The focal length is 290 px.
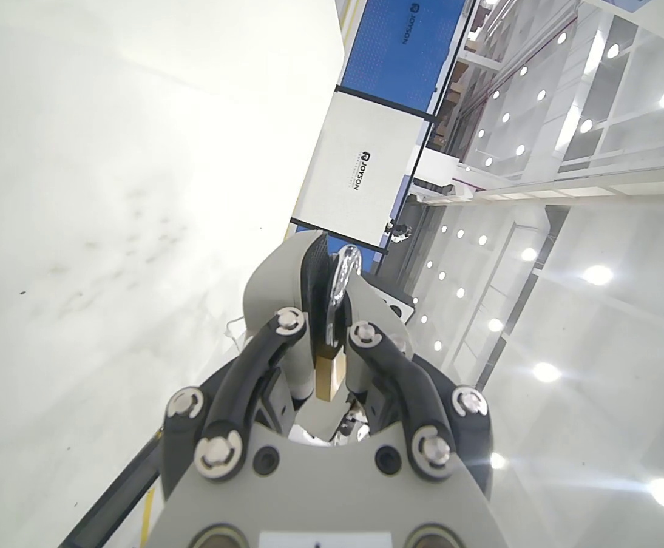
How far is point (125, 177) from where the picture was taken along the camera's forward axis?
0.16 metres

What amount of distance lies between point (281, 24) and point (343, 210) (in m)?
2.65

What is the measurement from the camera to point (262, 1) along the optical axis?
209mm

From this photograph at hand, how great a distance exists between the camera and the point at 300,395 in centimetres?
10.2

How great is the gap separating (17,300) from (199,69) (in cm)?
16.6

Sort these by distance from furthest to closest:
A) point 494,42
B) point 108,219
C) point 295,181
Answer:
point 494,42
point 295,181
point 108,219

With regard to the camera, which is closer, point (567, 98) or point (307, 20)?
point (307, 20)

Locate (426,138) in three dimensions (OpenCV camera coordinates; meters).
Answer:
(0.873, -1.256, 2.598)

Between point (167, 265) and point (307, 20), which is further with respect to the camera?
point (307, 20)

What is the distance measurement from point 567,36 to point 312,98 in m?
5.84

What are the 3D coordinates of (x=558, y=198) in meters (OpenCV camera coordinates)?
(3.368, -1.121, 4.117)

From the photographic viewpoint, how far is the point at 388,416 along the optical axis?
0.266ft

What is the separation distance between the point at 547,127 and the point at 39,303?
18.367ft

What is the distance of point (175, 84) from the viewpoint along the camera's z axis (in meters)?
0.17

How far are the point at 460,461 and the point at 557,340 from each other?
479.1 cm

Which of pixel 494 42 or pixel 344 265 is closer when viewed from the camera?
pixel 344 265

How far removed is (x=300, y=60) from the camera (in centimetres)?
32.5

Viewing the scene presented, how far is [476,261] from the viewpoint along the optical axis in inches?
215.94

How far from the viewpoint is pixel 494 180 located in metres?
4.89

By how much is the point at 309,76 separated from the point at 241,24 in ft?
0.64

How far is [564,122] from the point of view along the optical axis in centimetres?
376.3

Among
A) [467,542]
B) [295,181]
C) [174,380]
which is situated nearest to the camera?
[467,542]

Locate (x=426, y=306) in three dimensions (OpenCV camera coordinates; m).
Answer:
(2.147, 0.739, 6.576)
